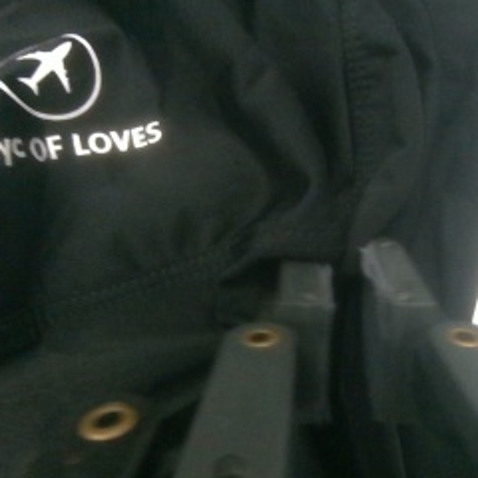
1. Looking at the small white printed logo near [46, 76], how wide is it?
~3.1 centimetres
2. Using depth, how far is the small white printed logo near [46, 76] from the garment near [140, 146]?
~3.8 centimetres
